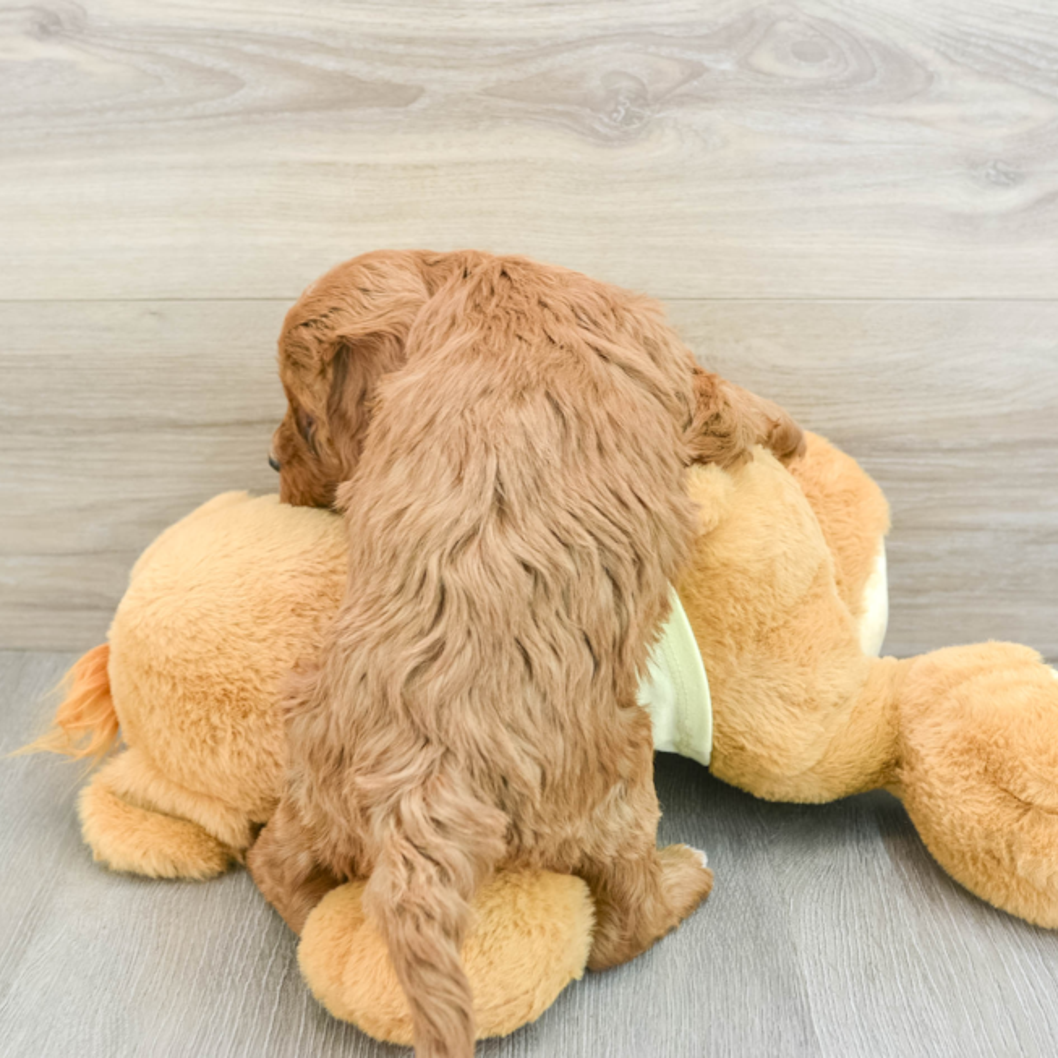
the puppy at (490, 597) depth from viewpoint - 591 millimeters
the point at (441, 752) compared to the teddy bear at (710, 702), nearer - The point at (441, 752)
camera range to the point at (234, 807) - 720 millimeters
